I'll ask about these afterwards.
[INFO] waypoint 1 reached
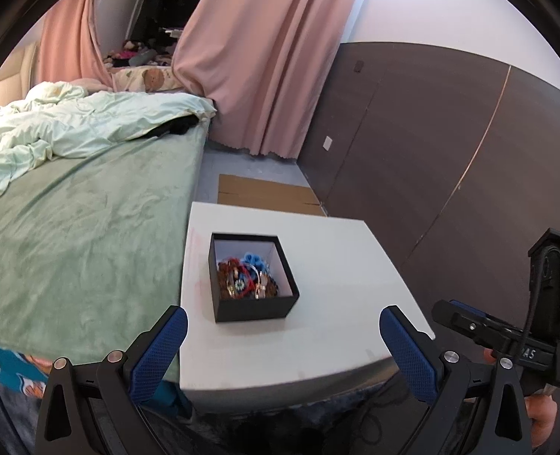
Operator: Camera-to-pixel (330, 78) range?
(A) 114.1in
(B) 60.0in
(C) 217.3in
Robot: (B) 60.0in
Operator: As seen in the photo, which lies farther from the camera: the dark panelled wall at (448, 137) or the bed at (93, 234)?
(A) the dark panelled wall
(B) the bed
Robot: (A) the dark panelled wall
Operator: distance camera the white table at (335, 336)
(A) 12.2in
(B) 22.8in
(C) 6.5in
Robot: (A) 12.2in
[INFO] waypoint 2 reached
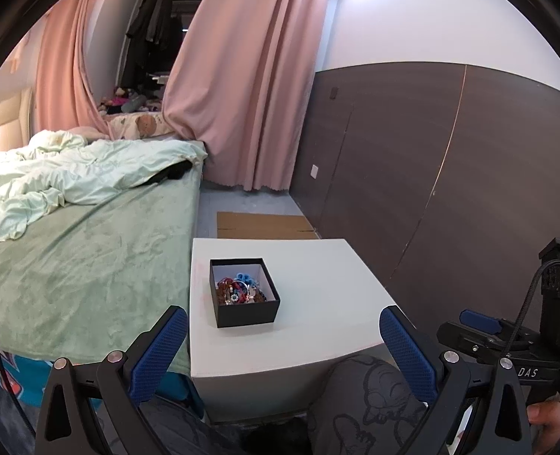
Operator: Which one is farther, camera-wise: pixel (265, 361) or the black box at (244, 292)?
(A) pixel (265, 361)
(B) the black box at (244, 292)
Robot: (B) the black box at (244, 292)
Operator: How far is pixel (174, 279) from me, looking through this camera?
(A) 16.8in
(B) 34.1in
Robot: (A) 16.8in
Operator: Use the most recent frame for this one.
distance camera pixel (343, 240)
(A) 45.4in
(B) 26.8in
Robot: (B) 26.8in
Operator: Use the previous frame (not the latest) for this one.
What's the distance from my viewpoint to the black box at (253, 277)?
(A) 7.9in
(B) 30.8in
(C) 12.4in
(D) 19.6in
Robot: (C) 12.4in
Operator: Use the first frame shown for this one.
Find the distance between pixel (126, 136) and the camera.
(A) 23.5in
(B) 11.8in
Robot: (A) 23.5in
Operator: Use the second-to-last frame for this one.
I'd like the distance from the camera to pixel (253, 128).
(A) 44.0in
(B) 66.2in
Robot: (B) 66.2in
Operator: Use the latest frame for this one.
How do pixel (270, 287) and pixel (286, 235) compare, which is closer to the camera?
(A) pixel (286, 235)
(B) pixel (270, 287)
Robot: (B) pixel (270, 287)
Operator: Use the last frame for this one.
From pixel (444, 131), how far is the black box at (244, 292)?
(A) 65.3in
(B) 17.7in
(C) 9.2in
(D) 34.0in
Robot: (D) 34.0in
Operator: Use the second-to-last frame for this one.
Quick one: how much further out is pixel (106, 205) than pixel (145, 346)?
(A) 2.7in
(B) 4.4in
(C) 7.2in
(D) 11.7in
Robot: (D) 11.7in
